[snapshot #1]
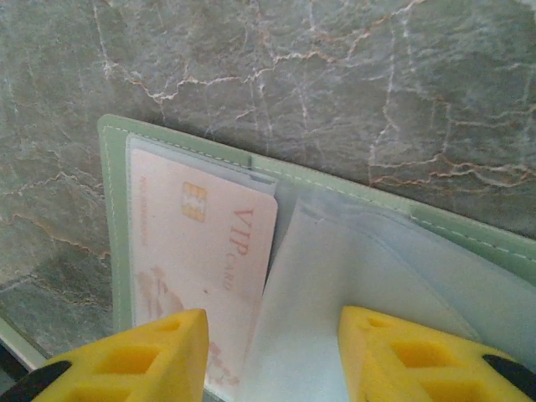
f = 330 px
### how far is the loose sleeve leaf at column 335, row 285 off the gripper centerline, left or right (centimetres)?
right: 1.7cm

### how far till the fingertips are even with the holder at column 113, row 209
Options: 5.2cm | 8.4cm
5.2cm

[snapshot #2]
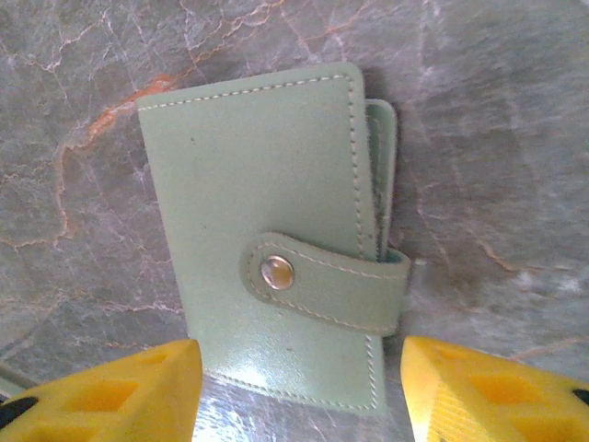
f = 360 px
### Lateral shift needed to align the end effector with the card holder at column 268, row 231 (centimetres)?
left: 0.9cm

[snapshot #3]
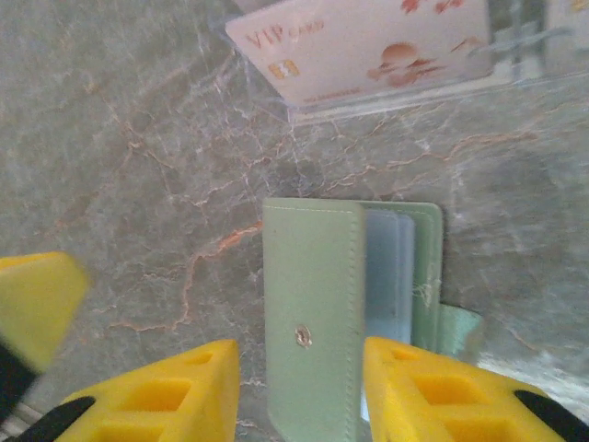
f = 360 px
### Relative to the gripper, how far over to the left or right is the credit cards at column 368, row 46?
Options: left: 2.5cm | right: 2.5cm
right: 2.5cm

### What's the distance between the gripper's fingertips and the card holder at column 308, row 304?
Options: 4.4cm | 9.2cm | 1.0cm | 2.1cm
4.4cm

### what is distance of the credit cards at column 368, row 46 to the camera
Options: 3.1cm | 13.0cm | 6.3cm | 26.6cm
13.0cm

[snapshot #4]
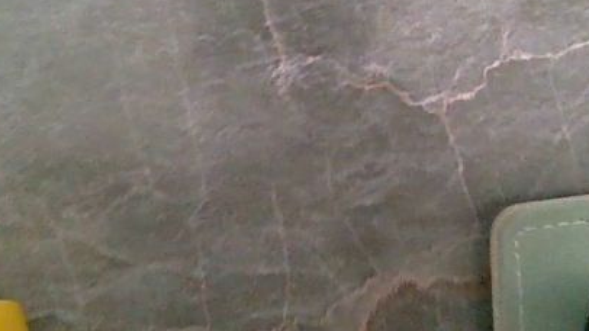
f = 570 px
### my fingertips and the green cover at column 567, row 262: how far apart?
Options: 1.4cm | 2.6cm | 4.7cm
4.7cm

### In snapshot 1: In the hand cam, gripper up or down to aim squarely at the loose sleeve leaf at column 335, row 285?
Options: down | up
up

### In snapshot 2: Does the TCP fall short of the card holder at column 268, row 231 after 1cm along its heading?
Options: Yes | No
Yes

